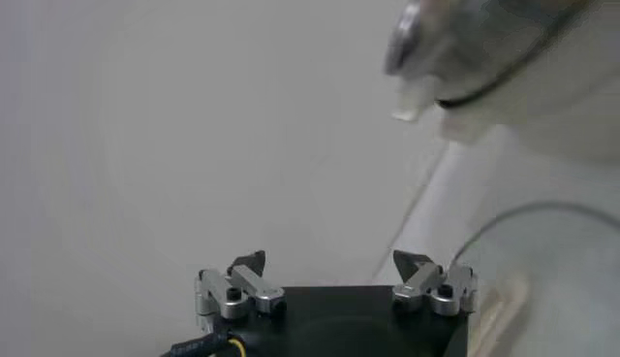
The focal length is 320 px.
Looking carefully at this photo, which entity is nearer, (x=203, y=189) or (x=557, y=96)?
(x=557, y=96)

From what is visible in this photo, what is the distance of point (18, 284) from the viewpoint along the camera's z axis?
0.709m

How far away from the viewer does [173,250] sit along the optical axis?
0.692 metres

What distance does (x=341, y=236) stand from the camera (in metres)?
0.685

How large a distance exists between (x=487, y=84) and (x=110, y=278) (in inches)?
31.61

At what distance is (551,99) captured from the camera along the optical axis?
0.254 metres

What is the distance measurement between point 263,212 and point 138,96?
0.341m

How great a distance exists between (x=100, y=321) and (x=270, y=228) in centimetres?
46.2

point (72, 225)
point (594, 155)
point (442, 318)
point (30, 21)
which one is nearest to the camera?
point (442, 318)

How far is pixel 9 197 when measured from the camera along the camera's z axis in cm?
67.0

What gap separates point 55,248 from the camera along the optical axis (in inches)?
27.19

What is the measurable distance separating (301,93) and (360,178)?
0.209 m

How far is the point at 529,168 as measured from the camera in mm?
399

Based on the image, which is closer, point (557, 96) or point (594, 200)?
point (557, 96)

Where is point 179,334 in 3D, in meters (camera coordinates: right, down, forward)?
(-0.310, 0.353, 0.733)

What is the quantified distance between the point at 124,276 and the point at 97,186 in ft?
0.685

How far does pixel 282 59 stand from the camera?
613 millimetres

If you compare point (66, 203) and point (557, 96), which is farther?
point (66, 203)

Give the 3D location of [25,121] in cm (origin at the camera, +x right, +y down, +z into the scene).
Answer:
(-58.3, -12.1, 63.9)

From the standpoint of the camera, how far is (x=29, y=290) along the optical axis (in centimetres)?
71.0

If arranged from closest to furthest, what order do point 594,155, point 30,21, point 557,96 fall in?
1. point 557,96
2. point 594,155
3. point 30,21

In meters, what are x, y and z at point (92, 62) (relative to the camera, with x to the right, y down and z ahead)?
(-0.431, -0.232, 0.615)

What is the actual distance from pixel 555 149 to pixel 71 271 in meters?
0.904
